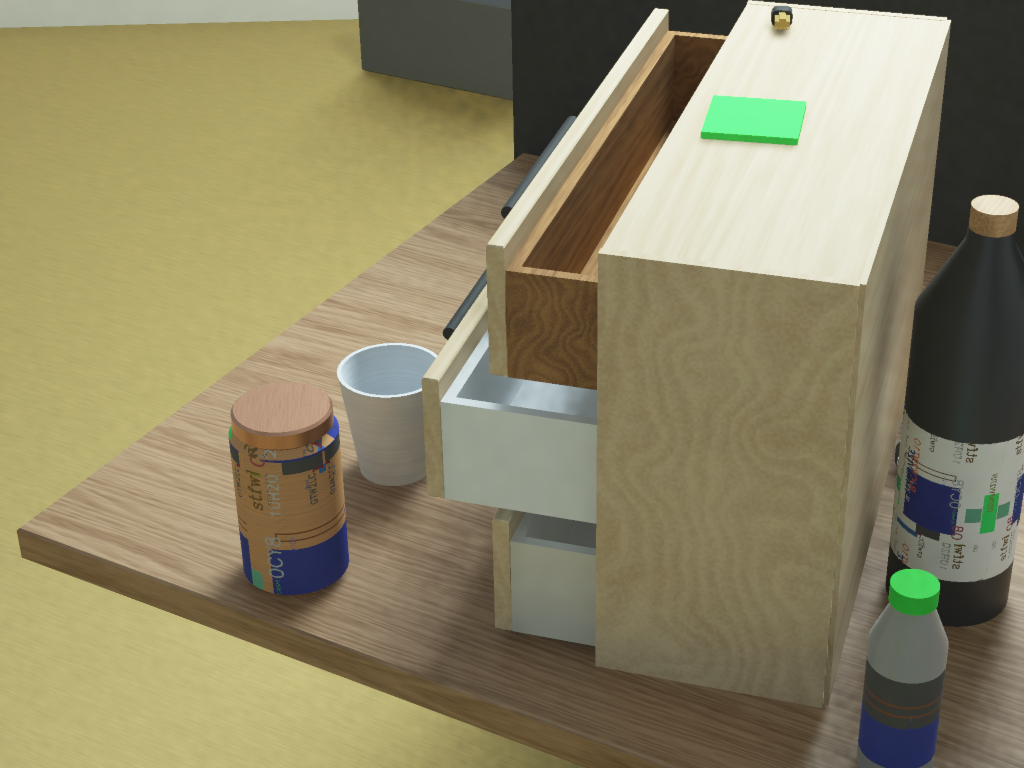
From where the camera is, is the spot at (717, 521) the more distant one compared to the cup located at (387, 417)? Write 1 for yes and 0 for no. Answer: 0
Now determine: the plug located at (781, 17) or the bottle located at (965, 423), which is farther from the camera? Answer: the plug
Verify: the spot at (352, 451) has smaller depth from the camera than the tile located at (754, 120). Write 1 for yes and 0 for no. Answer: 0
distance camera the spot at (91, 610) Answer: 8.0 ft
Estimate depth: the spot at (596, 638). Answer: 4.2 ft
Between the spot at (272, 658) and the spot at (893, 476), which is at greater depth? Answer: the spot at (272, 658)
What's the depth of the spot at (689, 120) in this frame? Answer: 4.3 ft
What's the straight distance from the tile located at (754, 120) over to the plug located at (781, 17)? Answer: 0.6 ft
